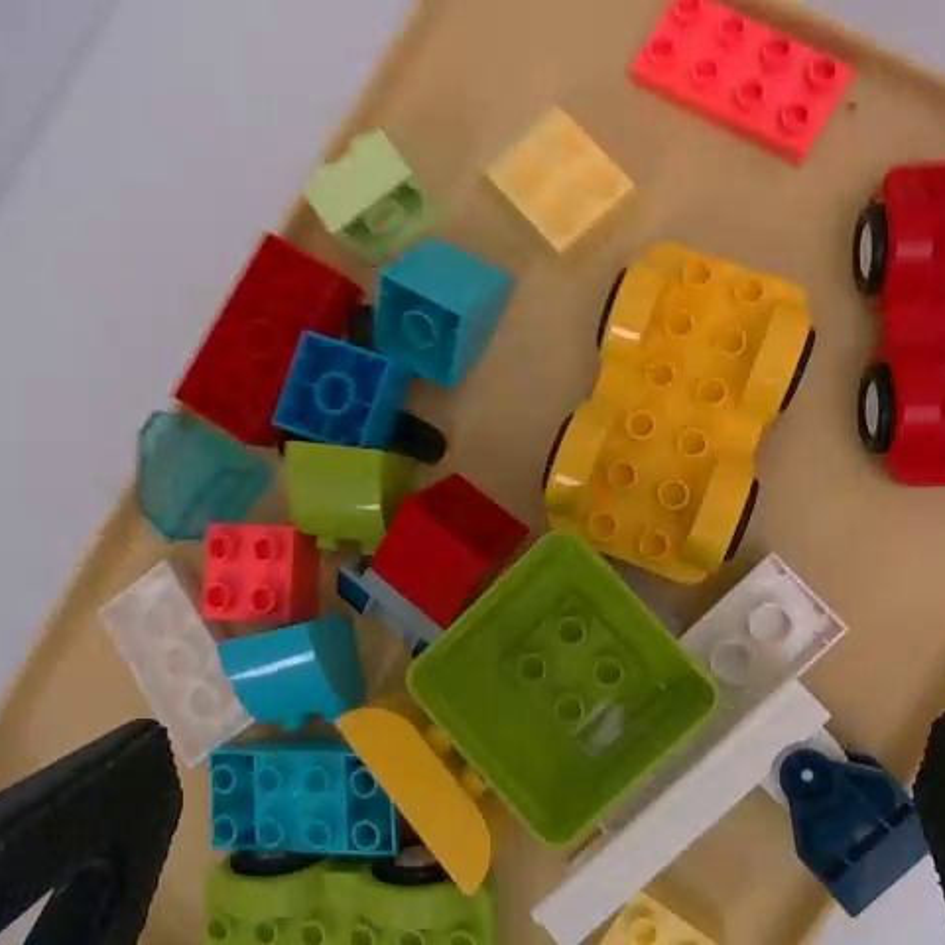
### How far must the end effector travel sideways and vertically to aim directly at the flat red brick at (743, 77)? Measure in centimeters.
6.2cm right, then 8.1cm up

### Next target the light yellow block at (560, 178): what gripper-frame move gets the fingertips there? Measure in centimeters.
0.4cm right, then 5.2cm up, then 18.8cm forward

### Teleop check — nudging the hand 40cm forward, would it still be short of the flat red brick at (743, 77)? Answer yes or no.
no

